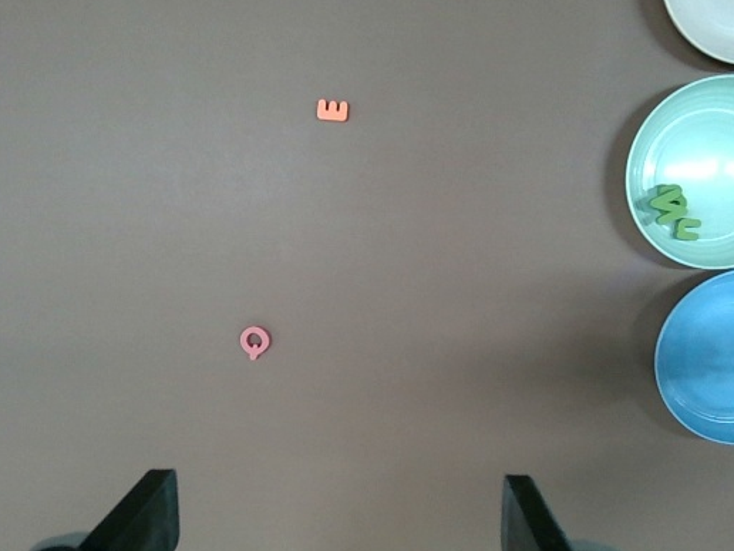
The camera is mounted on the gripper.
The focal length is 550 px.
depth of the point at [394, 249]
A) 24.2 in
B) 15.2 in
A
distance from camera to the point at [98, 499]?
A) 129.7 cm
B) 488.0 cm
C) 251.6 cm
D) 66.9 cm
D
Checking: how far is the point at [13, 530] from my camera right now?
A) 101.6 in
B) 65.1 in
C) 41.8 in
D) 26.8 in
D
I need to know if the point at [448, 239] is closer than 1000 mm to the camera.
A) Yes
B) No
A
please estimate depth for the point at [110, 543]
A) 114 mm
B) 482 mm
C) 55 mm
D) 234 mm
A
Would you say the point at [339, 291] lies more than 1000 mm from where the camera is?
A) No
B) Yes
A
